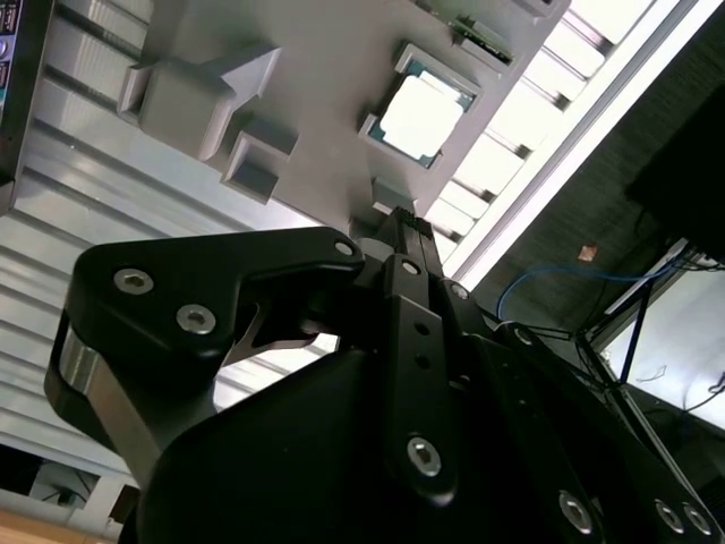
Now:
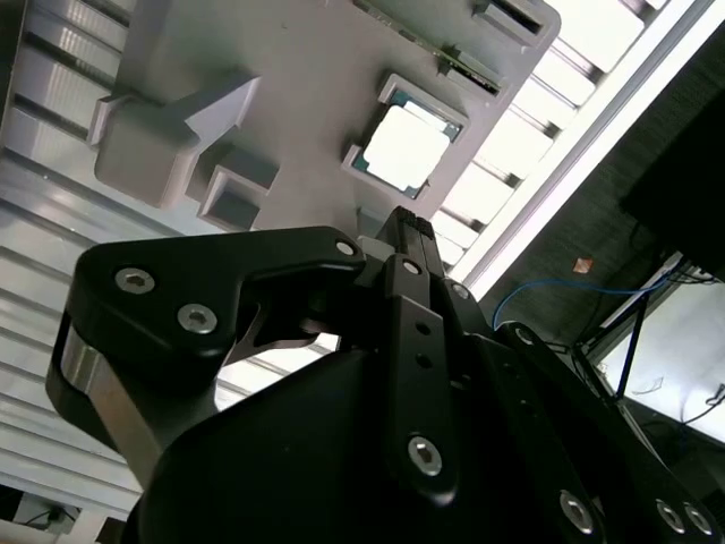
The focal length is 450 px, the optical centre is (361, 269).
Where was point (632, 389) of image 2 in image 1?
[636, 376]
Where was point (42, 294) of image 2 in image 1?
[63, 261]
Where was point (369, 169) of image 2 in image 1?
[385, 138]
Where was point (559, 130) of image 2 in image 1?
[568, 102]
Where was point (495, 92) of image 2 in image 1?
[508, 61]
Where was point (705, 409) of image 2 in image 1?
[707, 397]
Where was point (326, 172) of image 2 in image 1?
[343, 141]
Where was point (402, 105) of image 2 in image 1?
[418, 75]
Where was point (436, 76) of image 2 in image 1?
[451, 47]
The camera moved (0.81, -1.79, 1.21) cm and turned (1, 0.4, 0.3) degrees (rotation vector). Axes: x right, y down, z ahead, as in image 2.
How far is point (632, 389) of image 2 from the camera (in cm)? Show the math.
Same point in image 1: (636, 376)
Lens distortion: small
Without the rotation = (636, 376) rotated by (-1, -0.4, -0.3) degrees = (633, 382)
Shift in y = 382 - 389 = -7 px, too small to triangulate
Estimated depth ≈ 138.6 cm
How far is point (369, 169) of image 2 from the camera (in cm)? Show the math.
Same point in image 1: (385, 138)
Lens distortion: small
Without the rotation = (385, 138) rotated by (-1, -0.4, -0.3) degrees = (381, 146)
Shift in y = 146 - 169 = -23 px
Pixels from centre = 146 - 269 = -123 px
Depth = (focal length × move down - pixels from centre × move ahead) / shift = (450 × (-1.79) - (-123) × 1.21) / (-23) = (-805.5 - (-148.83)) / (-23) = -656.67 / (-23) = 28.6 cm
